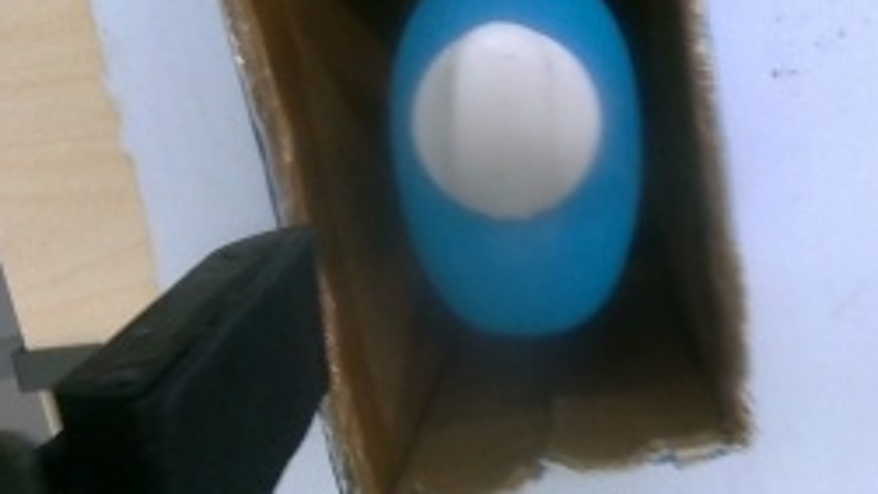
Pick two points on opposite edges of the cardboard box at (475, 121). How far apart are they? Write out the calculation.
Physical size: about 9.6 cm
Edge pixels: (270, 163), (709, 75)
Size in pixels = sqrt((709 - 270)^2 + (163 - 75)^2) = 448 px
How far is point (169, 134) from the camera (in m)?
0.334
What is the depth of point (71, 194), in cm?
35.0
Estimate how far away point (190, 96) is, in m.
0.331
